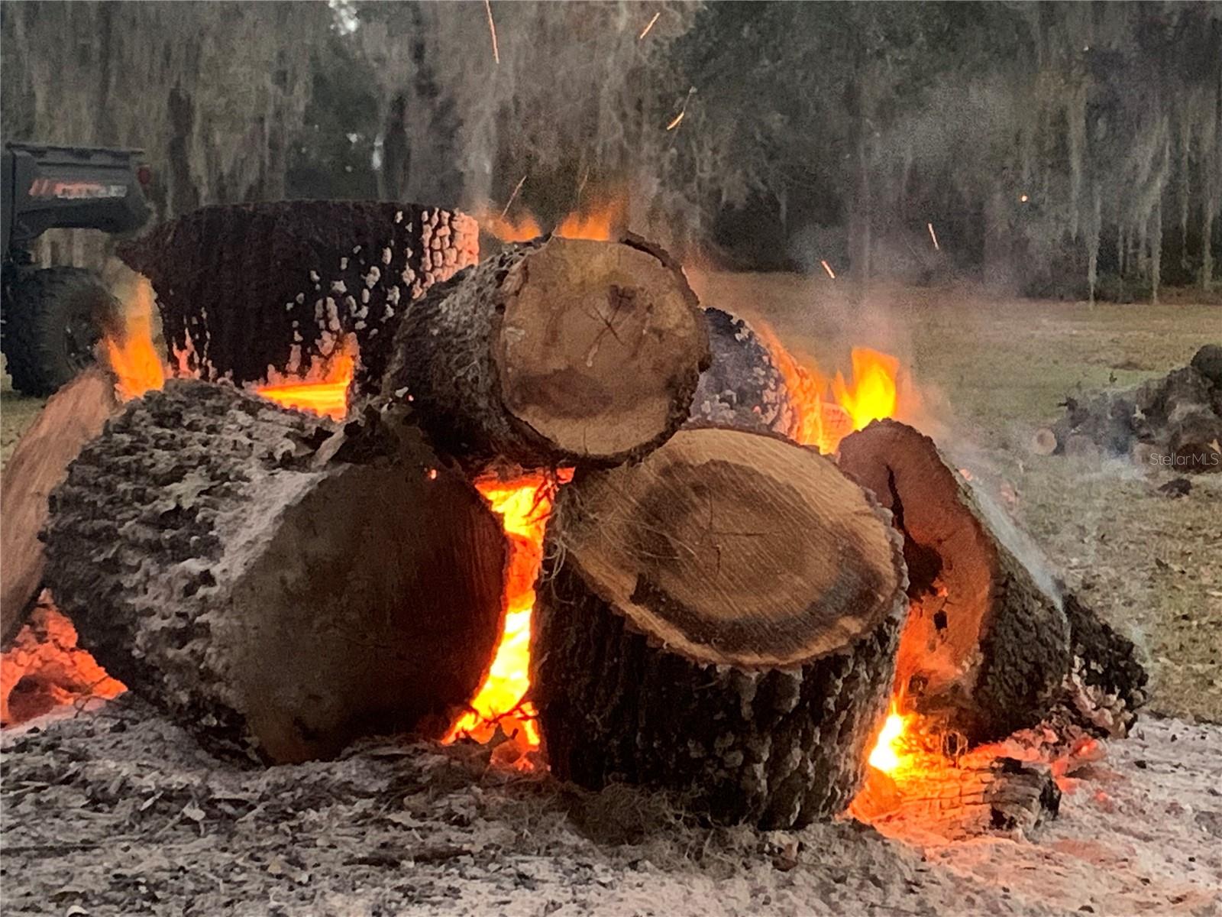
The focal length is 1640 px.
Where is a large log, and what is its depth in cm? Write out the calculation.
Pixel: (276, 571)
Opposite edges: (53, 505), (496, 637)
Size in pixels = sqrt((496 - 53)^2 + (637 - 505)^2) = 462 px
Real size ≈ 64.0 cm
Depth = focal length * real size / size in pixels = 1640 * 64.0 / 462 = 227.2 cm
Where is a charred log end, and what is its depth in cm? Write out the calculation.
Pixel: (719, 626)
Opposite edges: (712, 428), (726, 821)
Size in pixels = sqrt((726 - 712)^2 + (821 - 428)^2) = 393 px
Real size ≈ 51.3 cm
Depth = focal length * real size / size in pixels = 1640 * 51.3 / 393 = 214.1 cm
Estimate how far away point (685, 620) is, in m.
2.098
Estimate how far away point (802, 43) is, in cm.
246.3
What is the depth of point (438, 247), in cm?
255.5
